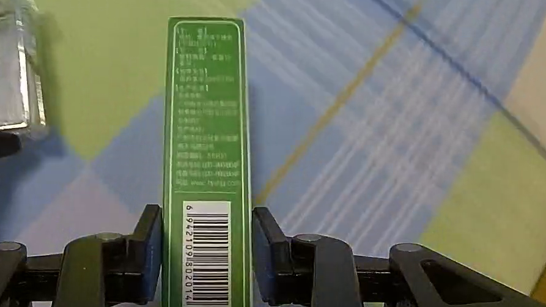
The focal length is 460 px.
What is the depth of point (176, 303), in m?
0.109
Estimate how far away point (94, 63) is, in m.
0.229
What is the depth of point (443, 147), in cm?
21.7
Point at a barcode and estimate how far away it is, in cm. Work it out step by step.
Position in the image: (207, 255)
Opposite edges: (183, 255), (230, 255)
Apparent span = 230 - 183 = 47 px
True span ≈ 1.2 cm
Distance = focal length · true span / apparent span = 460 · 1.2 / 47 = 11.7 cm
